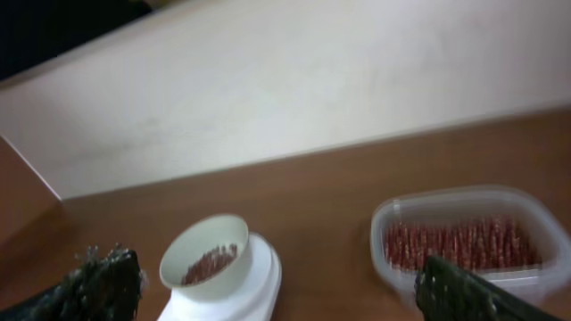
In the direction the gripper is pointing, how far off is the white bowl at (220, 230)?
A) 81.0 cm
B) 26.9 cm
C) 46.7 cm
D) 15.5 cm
B) 26.9 cm

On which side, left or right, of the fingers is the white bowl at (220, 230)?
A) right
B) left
B) left

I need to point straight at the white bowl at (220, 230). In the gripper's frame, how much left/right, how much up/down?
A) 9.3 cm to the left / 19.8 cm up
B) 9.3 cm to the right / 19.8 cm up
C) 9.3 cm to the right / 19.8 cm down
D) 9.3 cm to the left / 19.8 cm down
D) 9.3 cm to the left / 19.8 cm down

